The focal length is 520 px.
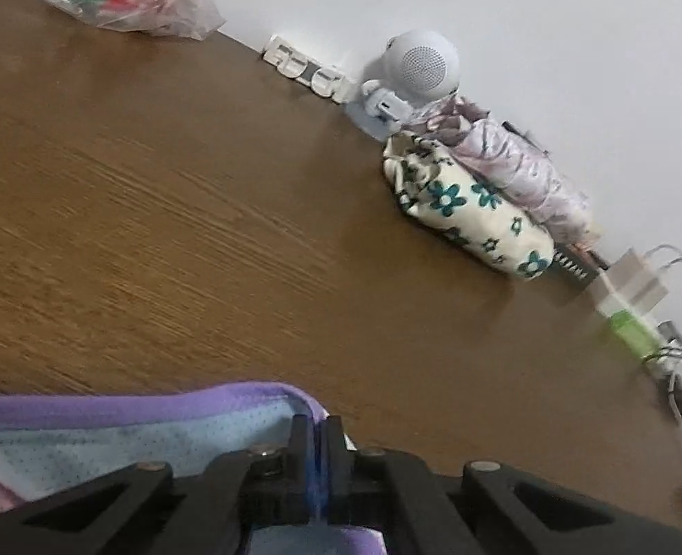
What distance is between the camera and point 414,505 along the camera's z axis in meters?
0.076

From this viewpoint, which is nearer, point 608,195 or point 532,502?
point 532,502

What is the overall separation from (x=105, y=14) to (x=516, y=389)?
0.428m

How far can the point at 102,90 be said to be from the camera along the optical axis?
0.286 m

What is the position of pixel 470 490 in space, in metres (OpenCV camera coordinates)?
(0.024, 0.039, 0.086)

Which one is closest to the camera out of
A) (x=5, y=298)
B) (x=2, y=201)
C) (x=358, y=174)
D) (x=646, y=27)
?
(x=5, y=298)

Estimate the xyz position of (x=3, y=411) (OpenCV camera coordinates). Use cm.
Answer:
(-9.6, 3.7, 12.0)

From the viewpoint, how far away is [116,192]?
227 millimetres

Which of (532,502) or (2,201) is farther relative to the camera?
(2,201)

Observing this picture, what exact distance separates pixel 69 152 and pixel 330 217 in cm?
16.9

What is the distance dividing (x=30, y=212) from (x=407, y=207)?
11.52 inches

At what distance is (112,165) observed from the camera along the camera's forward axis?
0.786ft

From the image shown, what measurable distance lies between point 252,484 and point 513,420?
0.770 feet

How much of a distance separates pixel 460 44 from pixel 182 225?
442mm

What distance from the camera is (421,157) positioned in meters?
0.411

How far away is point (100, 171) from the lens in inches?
9.04

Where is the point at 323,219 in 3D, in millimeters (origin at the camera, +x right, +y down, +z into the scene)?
(-11, -37, 328)

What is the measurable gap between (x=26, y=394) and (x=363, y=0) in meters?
0.528

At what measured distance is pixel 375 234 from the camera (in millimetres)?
356

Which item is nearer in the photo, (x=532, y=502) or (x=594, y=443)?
(x=532, y=502)

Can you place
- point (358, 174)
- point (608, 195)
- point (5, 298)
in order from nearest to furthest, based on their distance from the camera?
point (5, 298)
point (358, 174)
point (608, 195)

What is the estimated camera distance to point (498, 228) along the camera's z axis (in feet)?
1.326

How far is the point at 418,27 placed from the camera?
1.738ft
